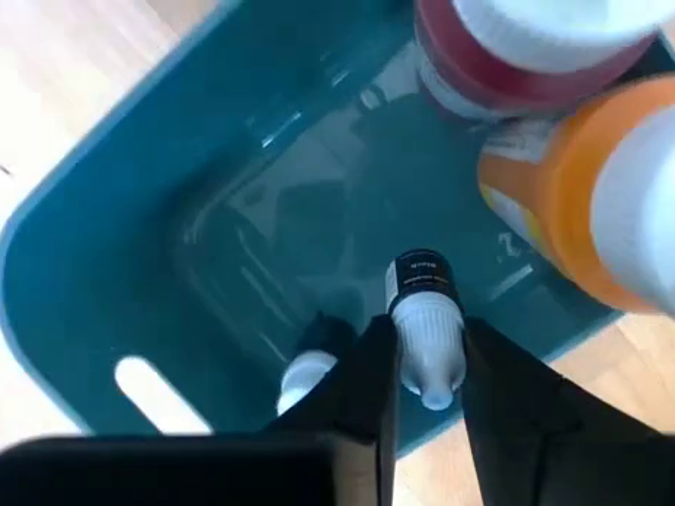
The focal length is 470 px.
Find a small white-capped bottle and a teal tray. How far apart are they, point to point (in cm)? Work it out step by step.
Small white-capped bottle: at (424, 323), depth ≈ 10.2 cm
Teal tray: at (101, 249), depth ≈ 11.7 cm
Difference across the image ≈ 8.1 cm
Depth difference = 11.7 - 10.2 = 1.5 cm
Total distance = sqrt(difference across the image^2 + depth difference^2) = sqrt(8.1^2 + 1.5^2) = 8.2 cm
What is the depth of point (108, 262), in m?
0.12
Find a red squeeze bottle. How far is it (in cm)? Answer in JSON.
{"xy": [536, 53], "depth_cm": 5.4}
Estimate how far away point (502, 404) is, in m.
0.07
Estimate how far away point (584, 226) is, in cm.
6.6
